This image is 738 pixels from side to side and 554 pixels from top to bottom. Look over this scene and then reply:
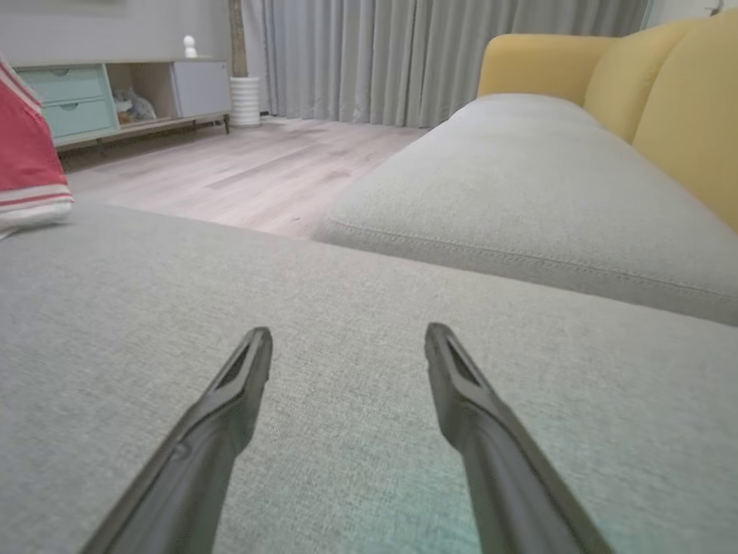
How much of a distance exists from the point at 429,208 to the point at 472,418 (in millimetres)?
438

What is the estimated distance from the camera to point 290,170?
2.05 meters

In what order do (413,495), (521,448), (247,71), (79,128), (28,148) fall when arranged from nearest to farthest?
(521,448), (413,495), (28,148), (79,128), (247,71)

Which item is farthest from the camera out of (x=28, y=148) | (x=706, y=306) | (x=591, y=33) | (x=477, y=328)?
(x=591, y=33)

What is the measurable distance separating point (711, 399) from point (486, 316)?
110 millimetres

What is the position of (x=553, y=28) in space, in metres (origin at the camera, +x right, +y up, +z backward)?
(1.348, 1.811, -2.961)

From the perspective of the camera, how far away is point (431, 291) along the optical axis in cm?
25.9

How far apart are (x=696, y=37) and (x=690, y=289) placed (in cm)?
96.8

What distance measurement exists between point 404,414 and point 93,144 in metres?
2.89

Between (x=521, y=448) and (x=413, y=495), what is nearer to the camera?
(x=521, y=448)

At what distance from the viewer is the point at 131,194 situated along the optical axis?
5.327 feet

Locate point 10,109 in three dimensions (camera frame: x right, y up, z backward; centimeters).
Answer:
(-28.8, 13.6, -28.7)

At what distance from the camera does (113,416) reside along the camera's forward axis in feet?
0.47

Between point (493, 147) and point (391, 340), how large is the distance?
67.1cm

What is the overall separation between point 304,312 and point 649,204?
0.53 meters

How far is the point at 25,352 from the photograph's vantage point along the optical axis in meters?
0.17

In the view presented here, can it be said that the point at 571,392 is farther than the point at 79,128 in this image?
No

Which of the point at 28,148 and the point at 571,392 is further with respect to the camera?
the point at 28,148

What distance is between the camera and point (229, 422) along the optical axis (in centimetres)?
7.7

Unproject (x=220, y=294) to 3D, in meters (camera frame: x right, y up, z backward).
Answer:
(-0.093, -0.011, -0.232)

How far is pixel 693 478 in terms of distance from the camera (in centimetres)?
13.8

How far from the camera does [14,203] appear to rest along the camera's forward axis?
0.986 feet

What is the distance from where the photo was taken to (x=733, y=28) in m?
0.80
